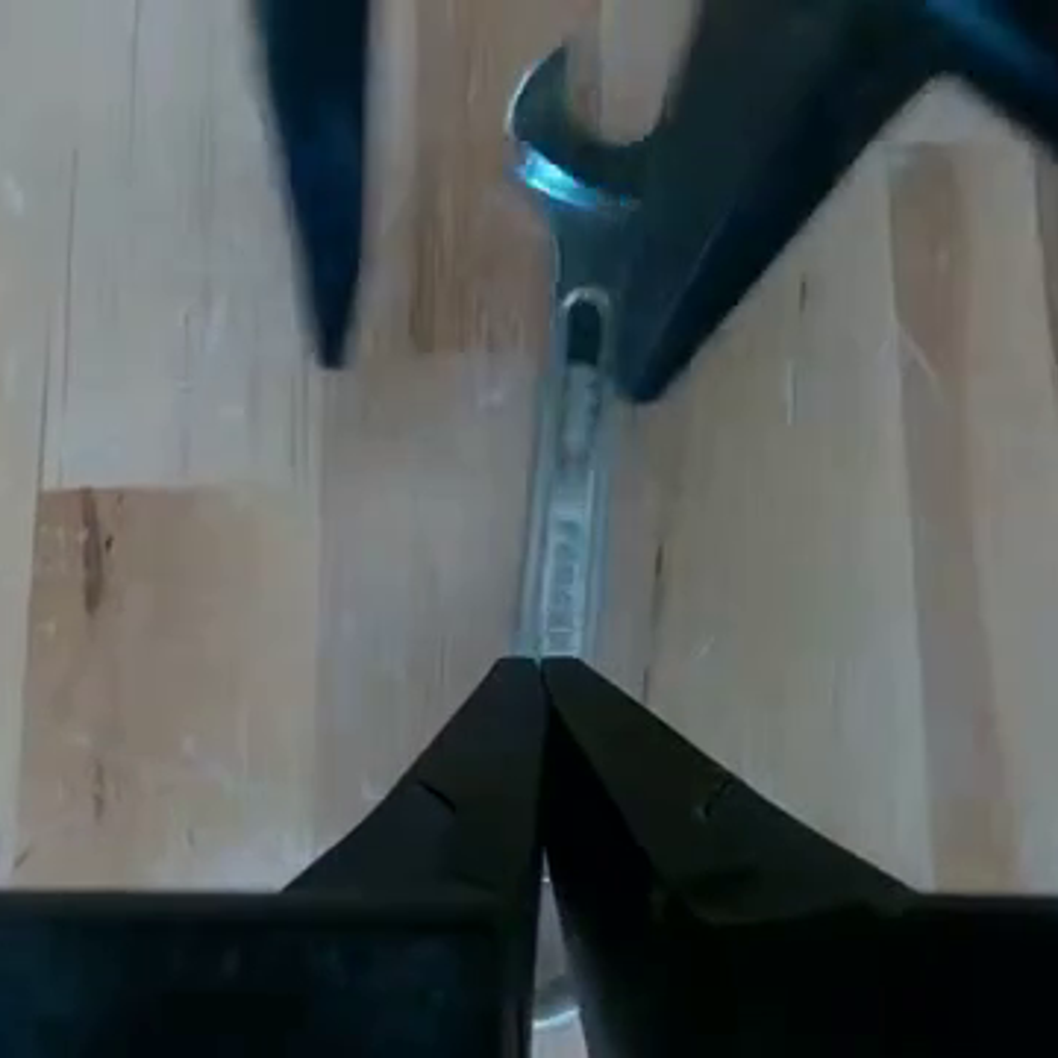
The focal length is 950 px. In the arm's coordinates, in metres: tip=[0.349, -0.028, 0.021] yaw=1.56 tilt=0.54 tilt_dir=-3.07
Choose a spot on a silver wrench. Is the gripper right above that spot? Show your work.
Silver wrench: at (556, 530)
Where the gripper would land: (542, 705)
Offset right in the picture ≈ 0.003 m
Offset up in the picture ≈ 0.026 m
Picture right, in the arm's axes = (cos(yaw), sin(yaw)) = (cos(1.56), sin(1.56)) = (0.011, 1.000)
Picture up, in the arm's axes = (-sin(yaw), cos(yaw)) = (-1.000, 0.011)
Move = offset right * picture right + offset up * picture up = 0.003 * (0.011, 1.000) + 0.026 * (-1.000, 0.011) = (-0.026, 0.003) m
Goal = tip + move = (0.349, -0.028) + (-0.026, 0.003) = (0.323, -0.025) m
Length of the move = sqrt((-0.026)^2 + 0.003^2) = 0.026 m
Lined up (within 0.02 m)? 0.026 >= 0.02, so no
